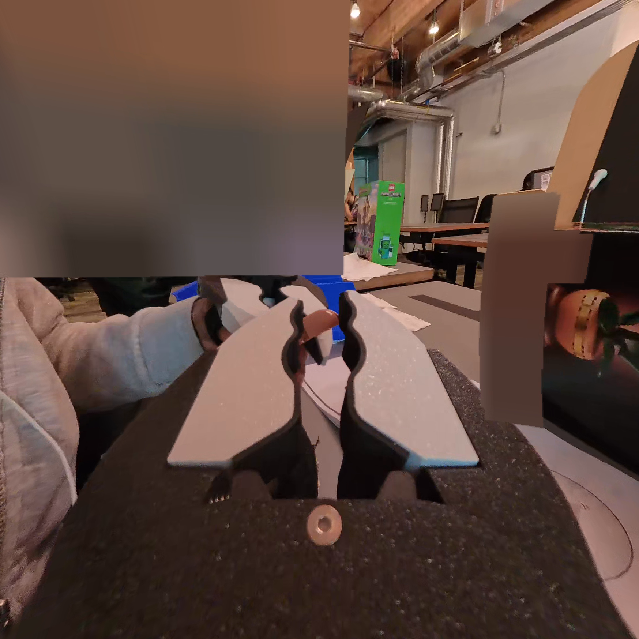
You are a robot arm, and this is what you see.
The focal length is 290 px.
- more distant of point [474, 447] / point [621, 400]: point [621, 400]
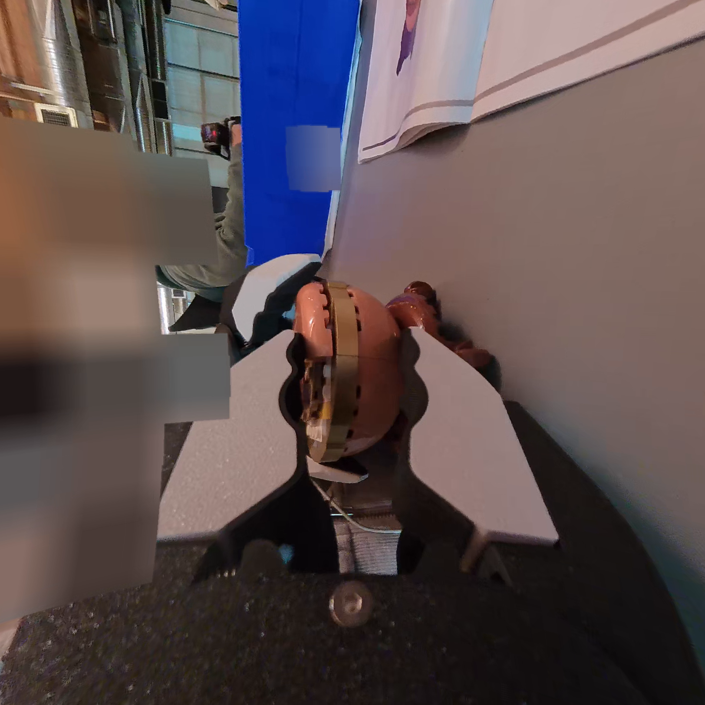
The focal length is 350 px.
- more distant of point [436, 407] / point [55, 64]: point [55, 64]
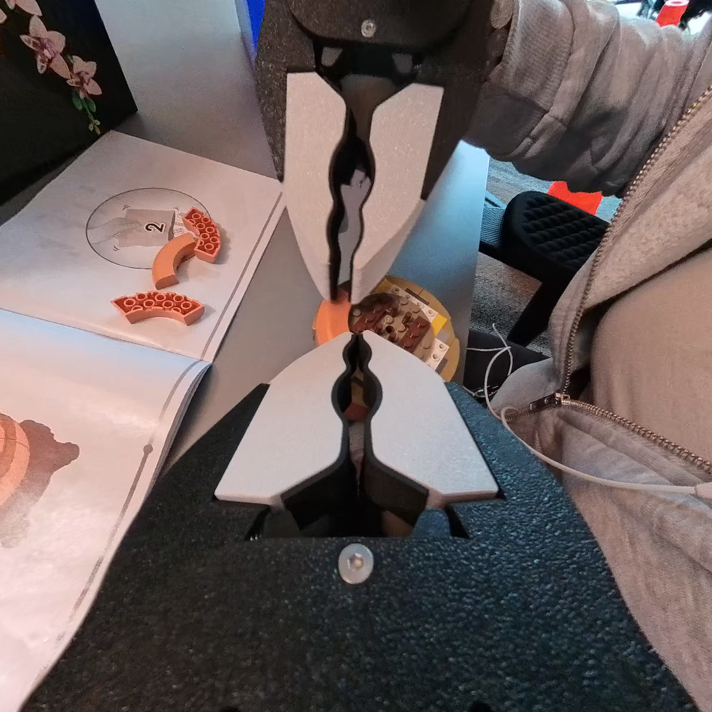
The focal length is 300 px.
- more distant of point [260, 656] / point [534, 6]: point [534, 6]
